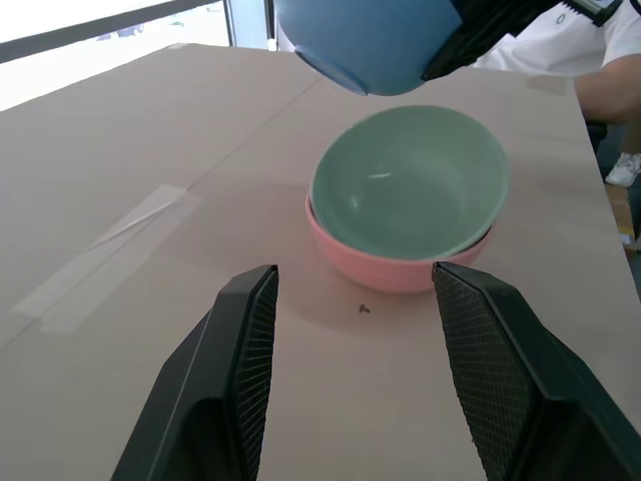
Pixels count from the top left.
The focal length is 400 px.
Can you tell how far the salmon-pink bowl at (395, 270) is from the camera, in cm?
About 24.1 centimeters

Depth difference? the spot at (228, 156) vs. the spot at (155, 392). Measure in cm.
About 38.2 centimeters

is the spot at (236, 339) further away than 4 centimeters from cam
Yes

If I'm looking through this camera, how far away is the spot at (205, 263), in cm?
About 31.5 centimeters

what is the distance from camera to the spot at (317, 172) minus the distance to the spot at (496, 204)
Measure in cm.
About 4.2 centimeters

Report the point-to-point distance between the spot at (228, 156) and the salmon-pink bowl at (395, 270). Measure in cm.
About 27.5 centimeters

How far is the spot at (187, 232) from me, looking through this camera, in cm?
About 34.4 centimeters

